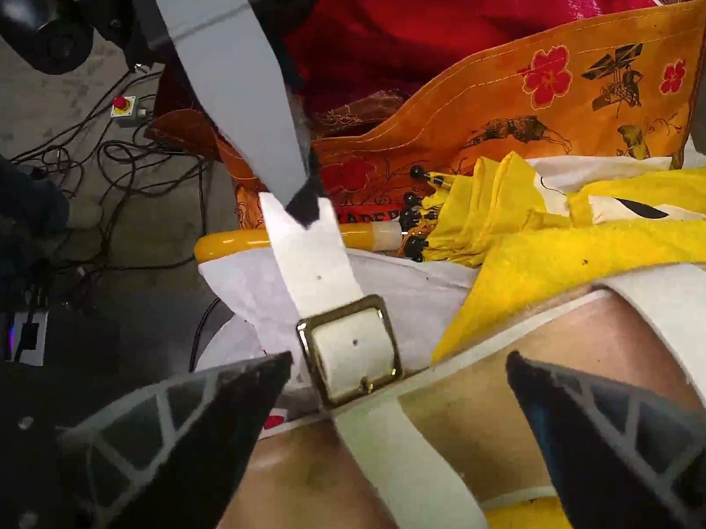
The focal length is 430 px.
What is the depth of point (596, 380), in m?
0.09
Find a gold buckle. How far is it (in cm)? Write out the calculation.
Pixel: (371, 303)
Edges: (336, 308), (366, 394)
Size in pixels = sqrt((366 - 336)^2 + (394 - 308)^2) = 91 px
True size: about 2.7 cm
Depth = focal length * true size / size in pixels = 430 * 2.7 / 91 = 12.8 cm
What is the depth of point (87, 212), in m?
1.17
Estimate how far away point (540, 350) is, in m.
0.16
